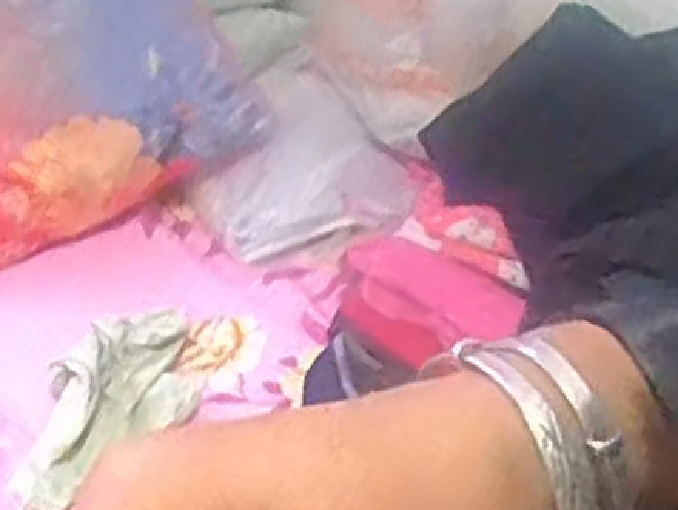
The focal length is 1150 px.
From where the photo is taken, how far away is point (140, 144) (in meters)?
1.19

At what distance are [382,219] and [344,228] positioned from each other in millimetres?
45

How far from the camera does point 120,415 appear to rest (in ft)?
3.28

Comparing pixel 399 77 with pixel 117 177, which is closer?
pixel 117 177

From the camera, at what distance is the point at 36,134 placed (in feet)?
3.81

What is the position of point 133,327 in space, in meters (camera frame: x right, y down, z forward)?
(-0.193, 0.068, 1.078)

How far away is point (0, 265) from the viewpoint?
116.4 cm

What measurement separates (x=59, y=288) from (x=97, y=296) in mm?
39

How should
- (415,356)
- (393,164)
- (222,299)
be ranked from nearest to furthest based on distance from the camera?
(415,356)
(222,299)
(393,164)

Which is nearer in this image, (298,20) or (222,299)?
(222,299)

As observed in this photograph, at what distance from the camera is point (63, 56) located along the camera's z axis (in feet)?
3.77

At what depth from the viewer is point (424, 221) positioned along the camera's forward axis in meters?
1.19

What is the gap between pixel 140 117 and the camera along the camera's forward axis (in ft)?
3.89

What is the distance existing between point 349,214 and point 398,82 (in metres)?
0.18

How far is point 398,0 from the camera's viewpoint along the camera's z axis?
1.35 meters

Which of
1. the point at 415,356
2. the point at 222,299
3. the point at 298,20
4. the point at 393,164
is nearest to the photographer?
the point at 415,356

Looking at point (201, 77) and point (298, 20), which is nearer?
point (201, 77)

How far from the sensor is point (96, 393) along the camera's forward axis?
1004 millimetres

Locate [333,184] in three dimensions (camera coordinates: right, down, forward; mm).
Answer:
(-6, -78, 1274)

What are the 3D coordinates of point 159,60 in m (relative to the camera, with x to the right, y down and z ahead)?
(-0.186, -0.201, 1.182)

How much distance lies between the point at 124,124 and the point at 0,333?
0.814ft

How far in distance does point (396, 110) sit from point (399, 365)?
406 millimetres

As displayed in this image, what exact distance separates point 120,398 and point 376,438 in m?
0.83
